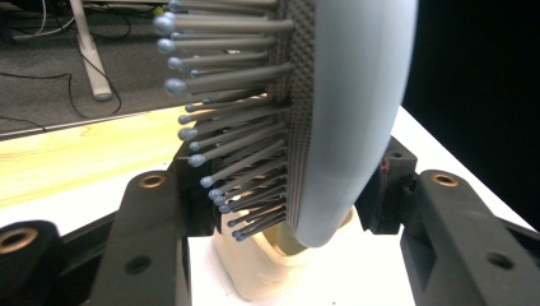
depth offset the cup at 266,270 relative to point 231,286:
-72 mm.
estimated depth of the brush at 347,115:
53 mm.
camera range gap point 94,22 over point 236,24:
1485 mm.
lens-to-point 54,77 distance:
1222 mm.
